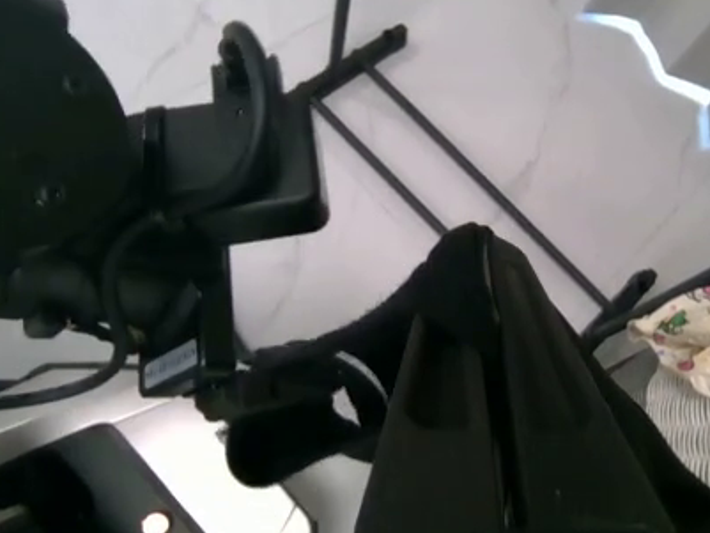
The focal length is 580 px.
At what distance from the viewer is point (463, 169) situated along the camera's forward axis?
1.138 meters

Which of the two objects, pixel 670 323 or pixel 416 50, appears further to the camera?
pixel 416 50

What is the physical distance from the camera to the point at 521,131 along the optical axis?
119.5cm

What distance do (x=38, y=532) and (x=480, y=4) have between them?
49.88 inches

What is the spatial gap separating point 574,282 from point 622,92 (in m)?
0.512

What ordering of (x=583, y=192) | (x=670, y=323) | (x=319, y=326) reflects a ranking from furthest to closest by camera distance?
(x=583, y=192) → (x=319, y=326) → (x=670, y=323)

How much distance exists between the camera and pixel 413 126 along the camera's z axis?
3.801 feet

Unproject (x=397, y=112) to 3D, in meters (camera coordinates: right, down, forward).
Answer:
(0.089, -0.312, 1.166)

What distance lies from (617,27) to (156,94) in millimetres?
1061

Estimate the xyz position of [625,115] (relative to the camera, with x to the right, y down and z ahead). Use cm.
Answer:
(62.1, -34.6, 124.9)

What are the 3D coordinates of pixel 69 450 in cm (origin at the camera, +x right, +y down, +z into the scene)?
(-30.5, 20.0, 65.9)

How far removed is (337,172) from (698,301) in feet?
2.209

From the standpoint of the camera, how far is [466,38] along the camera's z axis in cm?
126.0

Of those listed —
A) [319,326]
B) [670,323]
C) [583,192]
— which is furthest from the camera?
[583,192]

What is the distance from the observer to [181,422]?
0.679 meters

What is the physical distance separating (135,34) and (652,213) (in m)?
1.102

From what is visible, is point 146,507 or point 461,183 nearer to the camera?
point 146,507

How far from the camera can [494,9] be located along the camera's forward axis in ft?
4.265

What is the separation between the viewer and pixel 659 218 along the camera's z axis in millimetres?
1168

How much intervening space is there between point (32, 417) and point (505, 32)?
1.161m

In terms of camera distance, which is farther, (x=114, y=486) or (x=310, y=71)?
(x=310, y=71)

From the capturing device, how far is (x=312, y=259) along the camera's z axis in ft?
3.400

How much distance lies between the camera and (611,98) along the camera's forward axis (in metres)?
1.261
